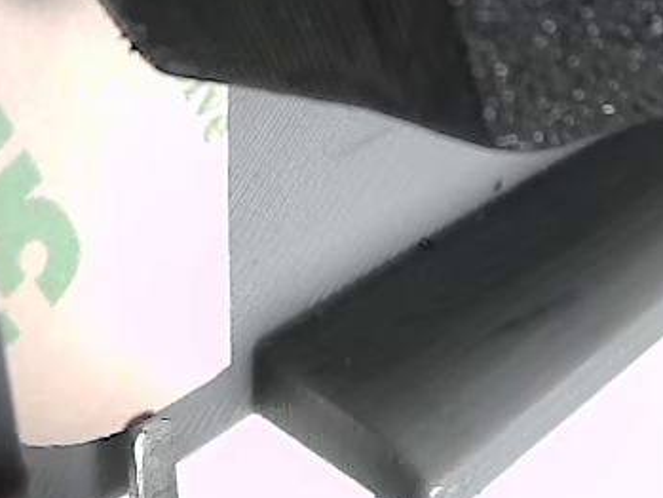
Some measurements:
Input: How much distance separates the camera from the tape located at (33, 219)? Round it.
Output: I'd say 9 cm.
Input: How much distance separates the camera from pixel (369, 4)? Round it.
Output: I'd say 6 cm.
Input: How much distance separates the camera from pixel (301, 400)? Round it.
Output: I'd say 12 cm.
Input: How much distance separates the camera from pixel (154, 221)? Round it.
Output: I'd say 10 cm.
